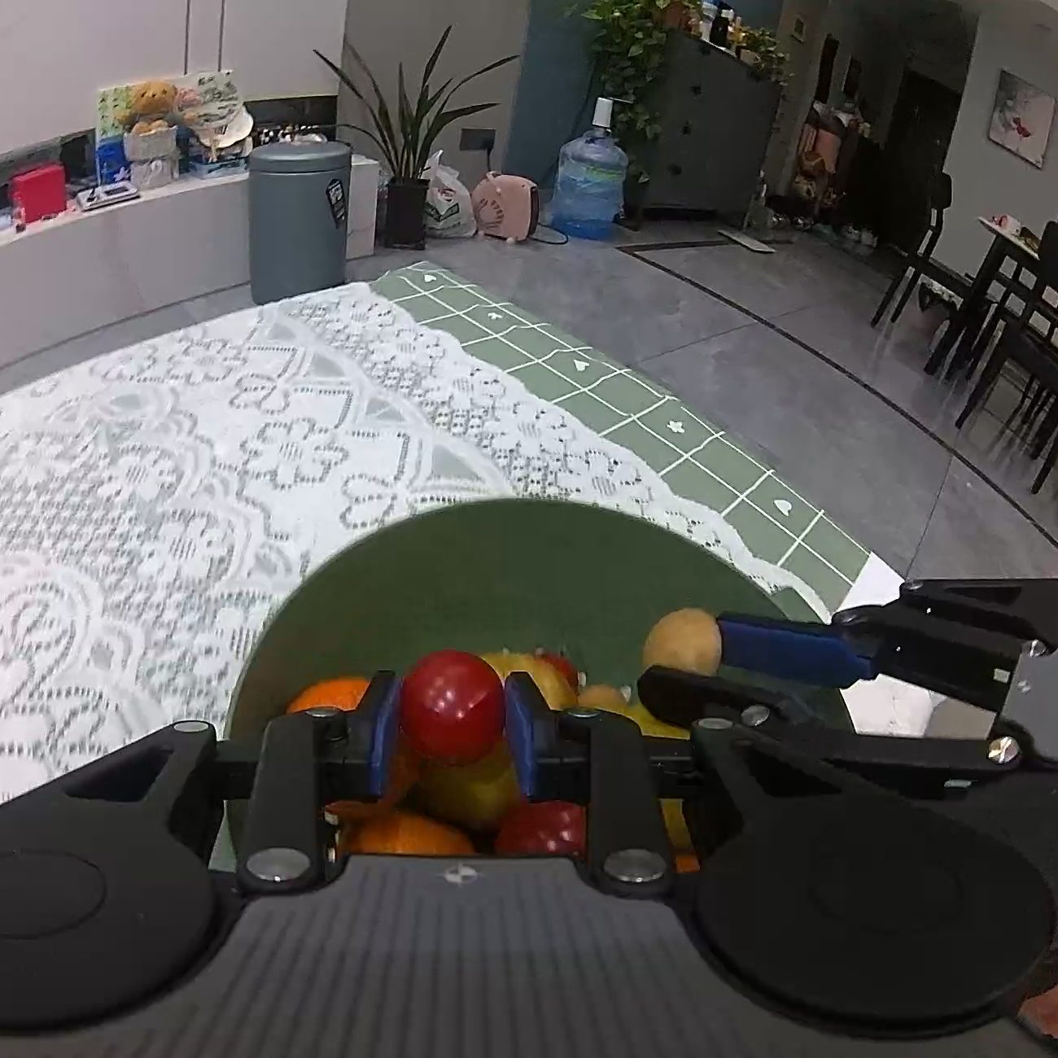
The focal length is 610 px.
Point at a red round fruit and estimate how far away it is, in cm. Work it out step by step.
Position in the image: (453, 699)
Opposite edges: (452, 650), (452, 762)
Span in pixels = 762 - 650 = 112 px
Real span ~ 2.9 cm
Depth = focal length * real span / span in pixels = 610 * 2.9 / 112 = 15.8 cm
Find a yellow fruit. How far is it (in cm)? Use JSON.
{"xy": [684, 640], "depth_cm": 17.1}
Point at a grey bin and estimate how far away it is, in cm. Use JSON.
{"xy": [299, 185], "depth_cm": 116.6}
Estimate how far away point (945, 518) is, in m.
1.150
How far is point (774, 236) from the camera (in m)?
2.964
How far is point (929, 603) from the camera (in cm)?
13.8
